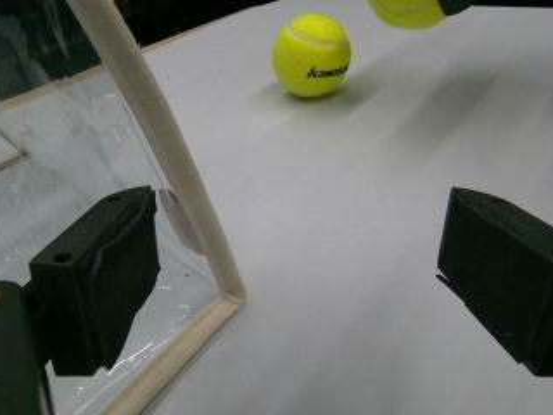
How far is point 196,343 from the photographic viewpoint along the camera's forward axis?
6.20 inches

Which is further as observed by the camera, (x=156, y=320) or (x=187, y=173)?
(x=156, y=320)

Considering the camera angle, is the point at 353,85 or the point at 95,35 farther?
the point at 353,85

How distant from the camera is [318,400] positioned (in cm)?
14.0

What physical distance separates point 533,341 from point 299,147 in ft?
0.714

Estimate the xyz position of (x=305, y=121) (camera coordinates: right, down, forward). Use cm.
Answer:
(2.3, -6.9, 30.4)

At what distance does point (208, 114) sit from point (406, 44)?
253mm

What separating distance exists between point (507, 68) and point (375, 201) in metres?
0.242

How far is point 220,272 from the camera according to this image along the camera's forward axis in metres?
0.165

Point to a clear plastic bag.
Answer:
(11, 189)

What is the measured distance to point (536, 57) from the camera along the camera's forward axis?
36.9 centimetres

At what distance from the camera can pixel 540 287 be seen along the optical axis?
6.8 centimetres

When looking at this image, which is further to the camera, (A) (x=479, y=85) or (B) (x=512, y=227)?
(A) (x=479, y=85)

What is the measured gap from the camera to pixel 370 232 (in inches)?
8.04

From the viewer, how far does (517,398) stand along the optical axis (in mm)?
135

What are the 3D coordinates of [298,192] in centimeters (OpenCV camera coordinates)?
(1.3, -0.9, 23.5)

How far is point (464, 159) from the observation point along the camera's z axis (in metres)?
0.248

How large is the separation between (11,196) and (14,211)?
0.83 inches
